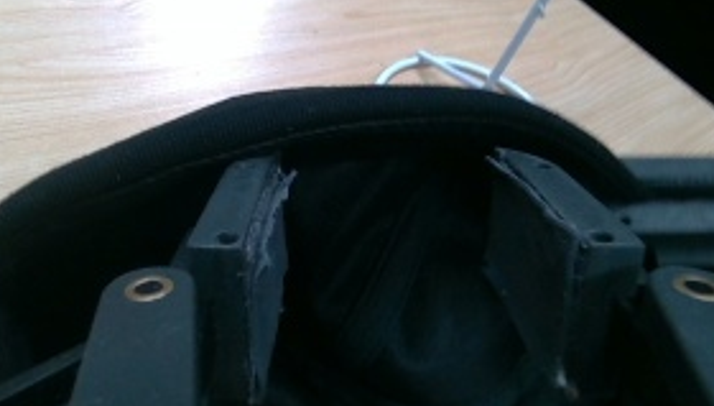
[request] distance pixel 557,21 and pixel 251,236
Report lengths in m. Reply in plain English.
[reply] The direct distance between pixel 557,21 and pixel 251,236 works out to 0.476 metres.
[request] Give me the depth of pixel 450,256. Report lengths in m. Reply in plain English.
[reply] Seen from the camera, pixel 450,256 lies at a depth of 0.141 metres.
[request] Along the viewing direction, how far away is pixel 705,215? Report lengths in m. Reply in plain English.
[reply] The distance from the camera to pixel 705,215 comes out to 0.139 metres.
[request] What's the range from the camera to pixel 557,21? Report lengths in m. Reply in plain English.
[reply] Pixel 557,21 appears at a camera distance of 0.482 metres.
